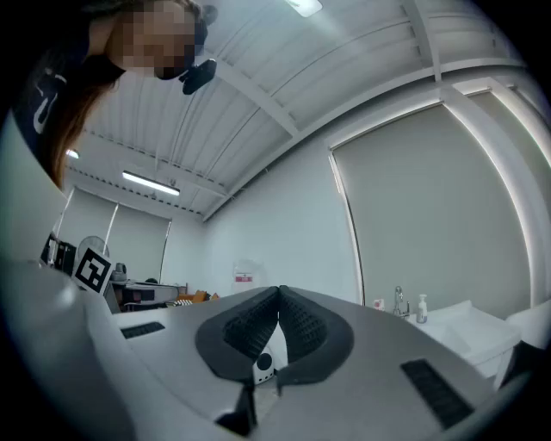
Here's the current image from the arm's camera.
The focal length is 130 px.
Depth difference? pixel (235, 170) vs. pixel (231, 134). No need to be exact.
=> It's 0.7 m deeper.
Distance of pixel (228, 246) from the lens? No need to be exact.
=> It's about 2.6 m away.
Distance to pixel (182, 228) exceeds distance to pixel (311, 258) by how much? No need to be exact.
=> 2.8 m behind.
